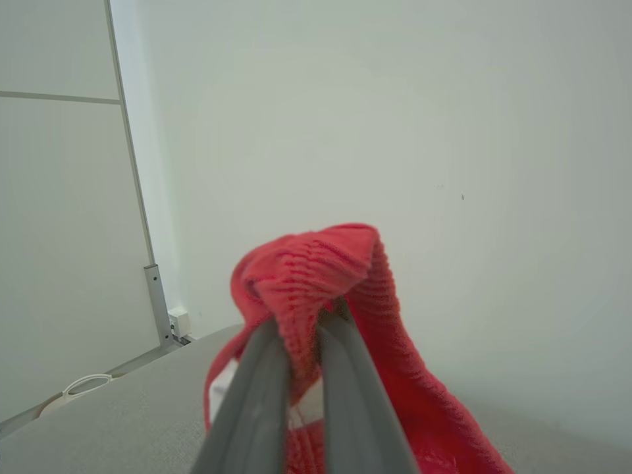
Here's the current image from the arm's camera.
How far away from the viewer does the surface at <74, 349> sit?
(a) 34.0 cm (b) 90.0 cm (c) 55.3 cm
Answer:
(b) 90.0 cm
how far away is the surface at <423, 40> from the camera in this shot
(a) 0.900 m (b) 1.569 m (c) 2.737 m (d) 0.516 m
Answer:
(d) 0.516 m
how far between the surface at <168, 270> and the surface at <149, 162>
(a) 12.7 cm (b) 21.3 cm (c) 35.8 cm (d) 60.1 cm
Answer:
(c) 35.8 cm
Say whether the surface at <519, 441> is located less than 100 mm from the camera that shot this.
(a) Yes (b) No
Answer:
(b) No
